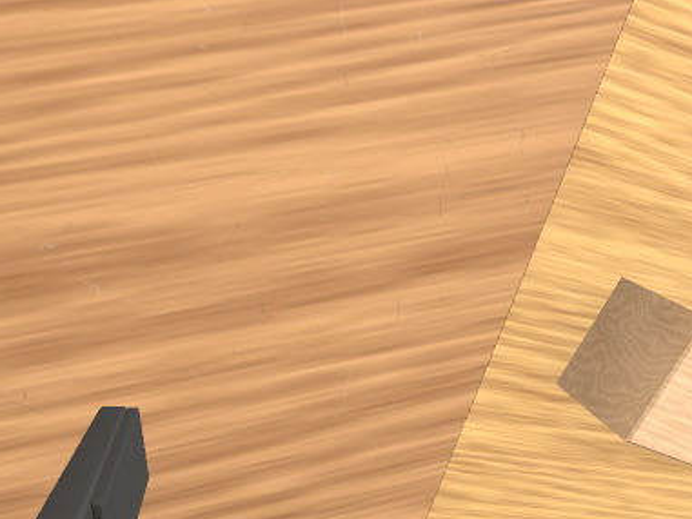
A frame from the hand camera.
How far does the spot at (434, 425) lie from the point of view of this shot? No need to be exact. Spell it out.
Two hundred three millimetres
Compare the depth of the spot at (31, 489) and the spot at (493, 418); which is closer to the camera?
The spot at (31, 489)
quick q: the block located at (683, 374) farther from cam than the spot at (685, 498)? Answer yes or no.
No
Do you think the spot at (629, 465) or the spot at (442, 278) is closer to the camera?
The spot at (442, 278)
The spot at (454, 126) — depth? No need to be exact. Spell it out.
One hundred seventy-three millimetres
